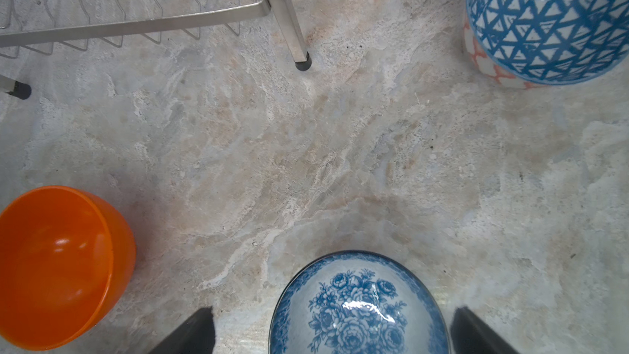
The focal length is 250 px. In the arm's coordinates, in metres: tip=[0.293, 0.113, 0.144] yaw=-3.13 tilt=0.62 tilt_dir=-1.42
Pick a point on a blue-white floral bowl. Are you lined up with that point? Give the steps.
Blue-white floral bowl: pixel (358, 335)
Spot straight below the gripper: (343, 268)
Gap right in the image ≈ 0.010 m
Gap up in the image ≈ -0.053 m
Image right, in the arm's axes = (cos(yaw), sin(yaw)) = (cos(-3.13), sin(-3.13)) = (-1.000, -0.012)
Image up, in the arm's axes = (-sin(yaw), cos(yaw)) = (0.012, -1.000)
Move = gap right · image right + gap up · image up = 0.010 · (-1.000, -0.012) + (-0.053) · (0.012, -1.000) = (-0.011, 0.053) m
New position = tip + move = (0.293, 0.113) + (-0.011, 0.053) = (0.282, 0.166) m
Length of the move = √((-0.011)² + 0.053²) = 0.054 m
Lined up (within 0.02 m)? 0.054 ≥ 0.02, so no
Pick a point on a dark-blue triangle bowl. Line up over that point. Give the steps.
Dark-blue triangle bowl: pixel (556, 15)
Spot straight below the gripper: (343, 268)
Gap right in the image ≈ 0.181 m
Gap up in the image ≈ 0.192 m
Image right, in the arm's axes = (cos(yaw), sin(yaw)) = (cos(-3.13), sin(-3.13)) = (-1.000, -0.012)
Image up, in the arm's axes = (-sin(yaw), cos(yaw)) = (0.012, -1.000)
Move = gap right · image right + gap up · image up = 0.181 · (-1.000, -0.012) + 0.192 · (0.012, -1.000) = (-0.179, -0.194) m
New position = tip + move = (0.293, 0.113) + (-0.179, -0.194) = (0.114, -0.081) m
Length of the move = √((-0.179)² + (-0.194)²) = 0.264 m
Lined up already (within 0.02 m)? 0.264 ≥ 0.02, so no
